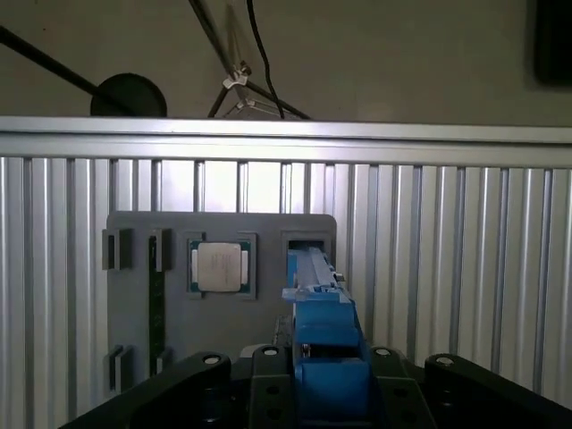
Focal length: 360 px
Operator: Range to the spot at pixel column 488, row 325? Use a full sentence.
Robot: The camera sees the spot at pixel column 488, row 325 at a depth of 32.2 cm.
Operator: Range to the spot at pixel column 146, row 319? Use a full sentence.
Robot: The camera sees the spot at pixel column 146, row 319 at a depth of 29.7 cm.
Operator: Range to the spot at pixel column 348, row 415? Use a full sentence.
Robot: The camera sees the spot at pixel column 348, row 415 at a depth of 10.7 cm.
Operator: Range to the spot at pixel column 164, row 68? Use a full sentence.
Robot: The camera sees the spot at pixel column 164, row 68 at a depth of 109.9 cm.
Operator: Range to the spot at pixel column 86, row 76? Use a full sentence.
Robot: The camera sees the spot at pixel column 86, row 76 at a depth of 109.9 cm.
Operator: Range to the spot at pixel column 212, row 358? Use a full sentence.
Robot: The camera sees the spot at pixel column 212, row 358 at a depth of 11.1 cm.
